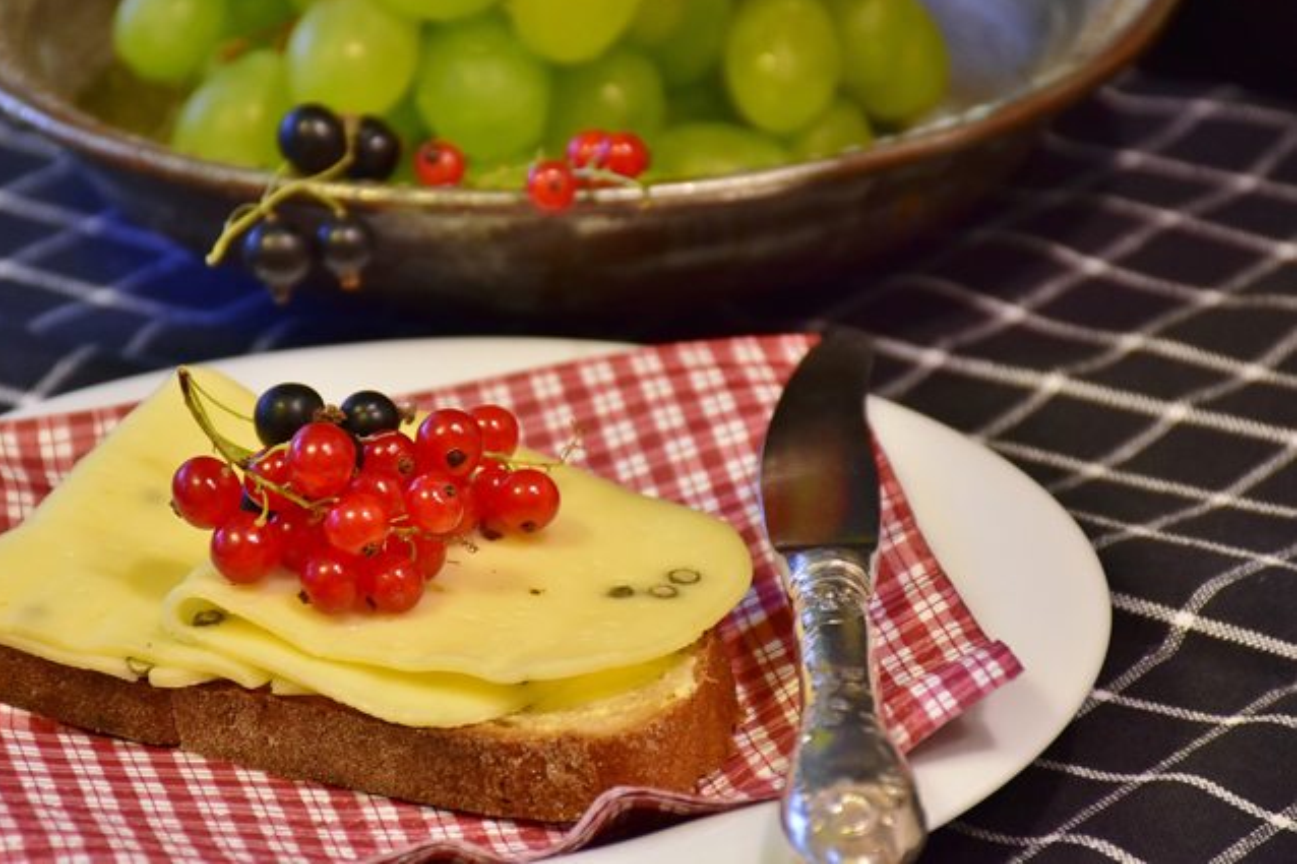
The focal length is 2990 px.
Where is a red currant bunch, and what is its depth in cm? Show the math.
Location: (356, 492)
Endpoints: (173, 501), (556, 488)
Size in the image = √((556 - 173)² + (501 - 488)²) = 383 px
Actual size ≈ 5.5 cm
Distance from the camera = focal length · actual size / size in the image = 2990 · 5.5 / 383 = 42.9 cm
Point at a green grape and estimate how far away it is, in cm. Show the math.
Location: (482, 90)
Endpoints: (442, 25), (523, 153)
Size in the image = √((523 - 442)² + (153 - 25)²) = 151 px
Actual size ≈ 2.8 cm
Distance from the camera = focal length · actual size / size in the image = 2990 · 2.8 / 151 = 55.4 cm
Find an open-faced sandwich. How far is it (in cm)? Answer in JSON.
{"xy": [360, 602], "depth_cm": 42.3}
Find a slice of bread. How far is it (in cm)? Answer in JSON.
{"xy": [399, 753], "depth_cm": 42.3}
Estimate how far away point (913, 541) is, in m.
0.456
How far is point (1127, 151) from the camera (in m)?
0.641
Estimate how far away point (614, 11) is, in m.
0.543
